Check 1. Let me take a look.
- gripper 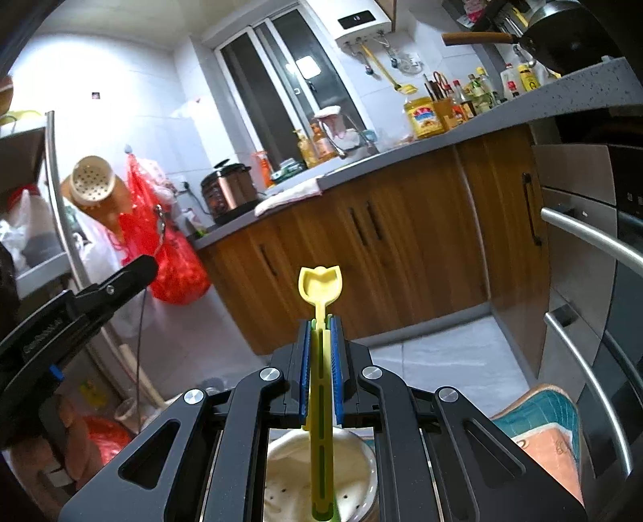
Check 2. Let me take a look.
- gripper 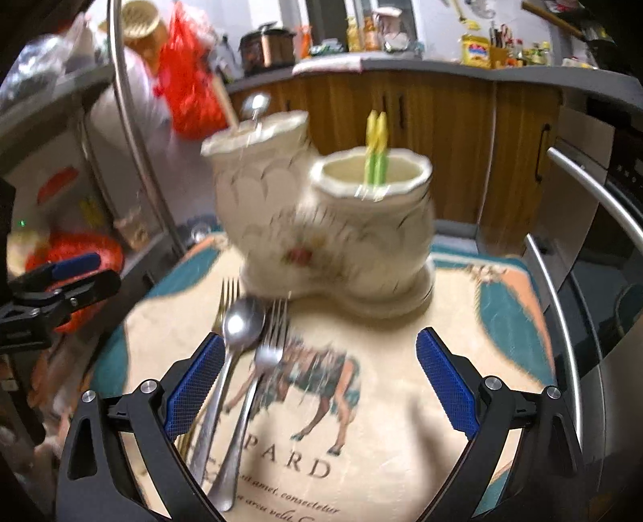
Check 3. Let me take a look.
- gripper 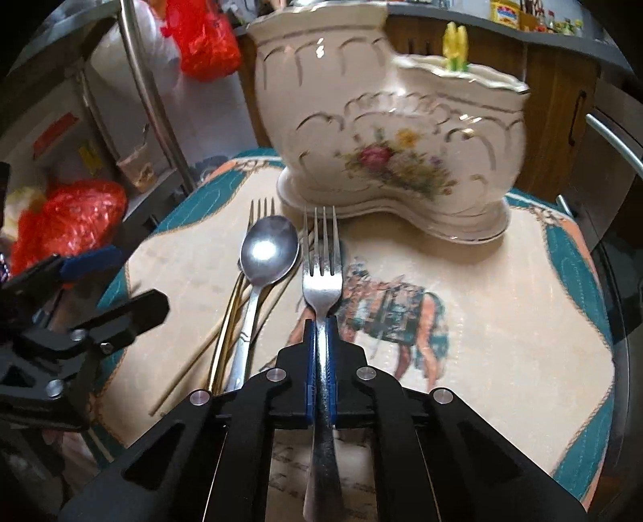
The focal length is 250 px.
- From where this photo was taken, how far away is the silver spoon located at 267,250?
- I'd say 0.162 m.
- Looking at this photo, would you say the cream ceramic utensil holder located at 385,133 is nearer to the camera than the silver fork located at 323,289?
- yes
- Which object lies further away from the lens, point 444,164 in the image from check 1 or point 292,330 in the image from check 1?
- Point 292,330 in the image from check 1 is more distant.
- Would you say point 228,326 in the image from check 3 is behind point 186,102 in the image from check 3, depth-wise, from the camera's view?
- no
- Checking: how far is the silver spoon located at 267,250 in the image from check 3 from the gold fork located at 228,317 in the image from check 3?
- Just about 0.050 m.
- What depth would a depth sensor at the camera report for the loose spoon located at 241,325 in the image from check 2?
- I'd say 0.196 m.
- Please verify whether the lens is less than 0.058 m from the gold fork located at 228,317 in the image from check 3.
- no
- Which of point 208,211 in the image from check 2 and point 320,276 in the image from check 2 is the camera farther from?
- Looks like point 208,211 in the image from check 2.
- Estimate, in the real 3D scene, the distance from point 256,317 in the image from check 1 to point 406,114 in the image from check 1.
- Around 1.286 m, point to point.
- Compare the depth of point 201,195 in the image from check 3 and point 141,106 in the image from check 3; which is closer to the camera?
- Point 201,195 in the image from check 3 is closest.
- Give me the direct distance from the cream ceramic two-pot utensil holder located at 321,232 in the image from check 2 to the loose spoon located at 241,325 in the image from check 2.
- roughly 0.104 m
